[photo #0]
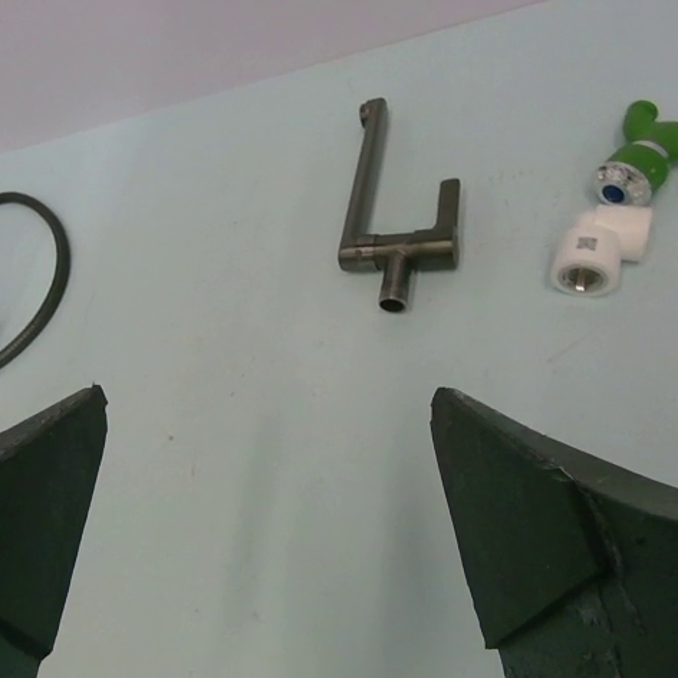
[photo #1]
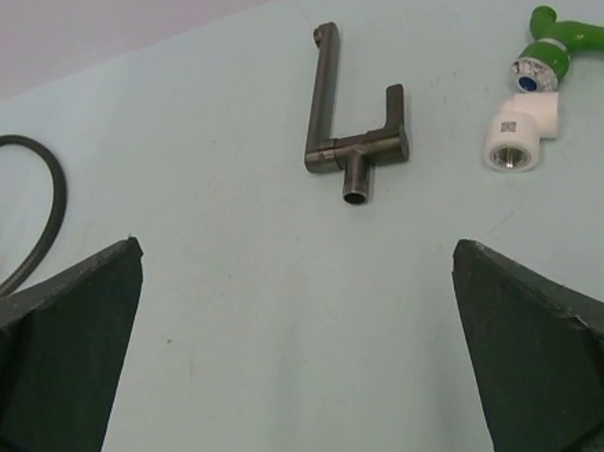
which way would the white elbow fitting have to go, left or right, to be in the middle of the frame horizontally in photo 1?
Left.
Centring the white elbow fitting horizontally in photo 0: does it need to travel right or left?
Left.
